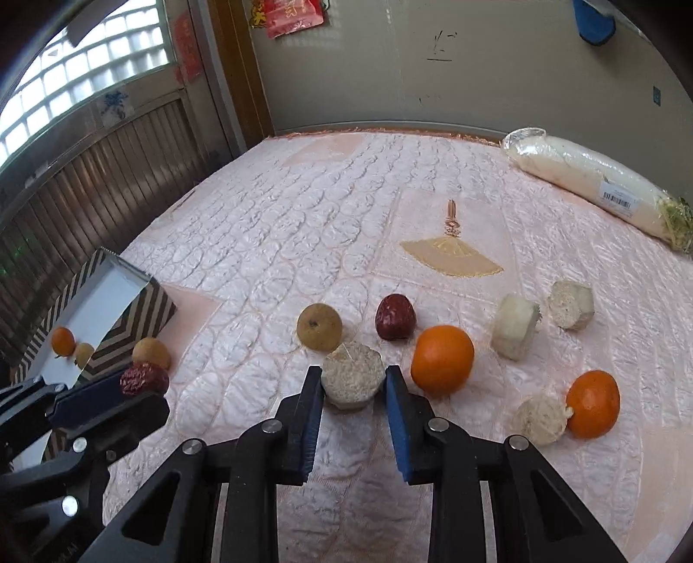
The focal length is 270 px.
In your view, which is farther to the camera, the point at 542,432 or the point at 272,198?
the point at 272,198

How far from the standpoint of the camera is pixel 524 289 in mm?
150

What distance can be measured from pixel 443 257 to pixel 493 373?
0.298ft

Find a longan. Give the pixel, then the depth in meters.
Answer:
(320, 326), 0.131 meters

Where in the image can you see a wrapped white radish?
(593,184)

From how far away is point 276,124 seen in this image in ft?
2.01

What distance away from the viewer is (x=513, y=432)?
0.10 m

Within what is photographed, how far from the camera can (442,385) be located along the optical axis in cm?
10.4

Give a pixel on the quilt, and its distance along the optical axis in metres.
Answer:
(303,225), 0.227 metres

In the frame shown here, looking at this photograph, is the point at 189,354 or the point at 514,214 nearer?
the point at 189,354

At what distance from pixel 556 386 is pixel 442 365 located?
0.07 meters

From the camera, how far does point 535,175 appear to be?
248 millimetres

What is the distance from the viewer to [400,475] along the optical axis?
0.319 feet

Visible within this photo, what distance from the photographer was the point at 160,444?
113mm

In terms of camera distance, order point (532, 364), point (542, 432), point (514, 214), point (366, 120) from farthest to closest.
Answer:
point (366, 120), point (514, 214), point (532, 364), point (542, 432)

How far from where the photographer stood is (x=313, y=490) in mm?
97

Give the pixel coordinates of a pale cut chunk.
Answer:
(351, 374)

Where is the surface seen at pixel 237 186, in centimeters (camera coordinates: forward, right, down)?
(32.9, -15.8, -17.3)

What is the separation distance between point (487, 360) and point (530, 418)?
42 mm

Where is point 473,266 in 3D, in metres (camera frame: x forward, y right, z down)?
(0.169, 0.086, -0.028)

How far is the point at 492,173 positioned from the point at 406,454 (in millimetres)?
328
